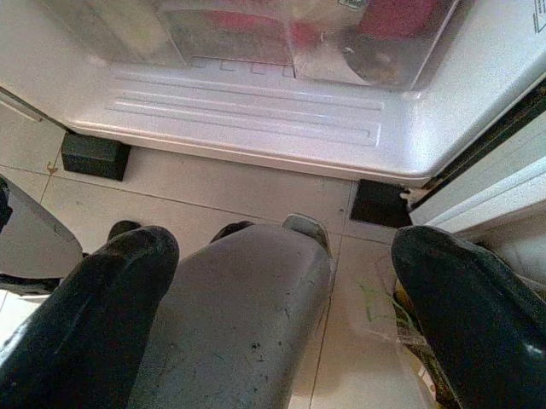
closest to lens, the surface at (304,137) or the surface at (140,397): surface at (140,397)
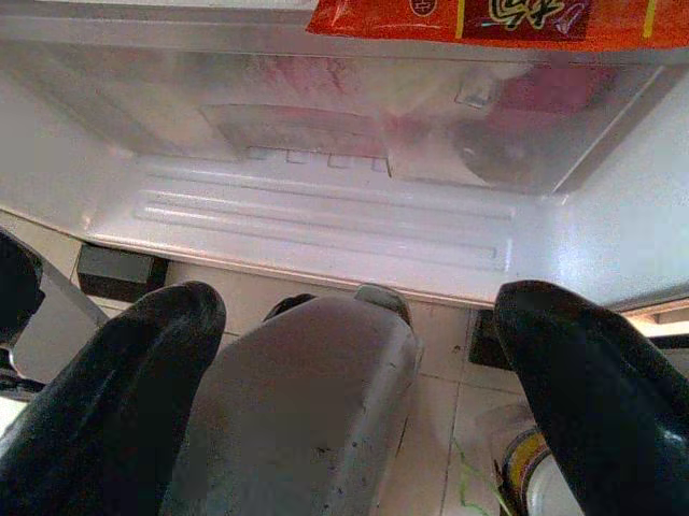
closest to lens, the surface at (252,112) or the surface at (351,219): surface at (252,112)
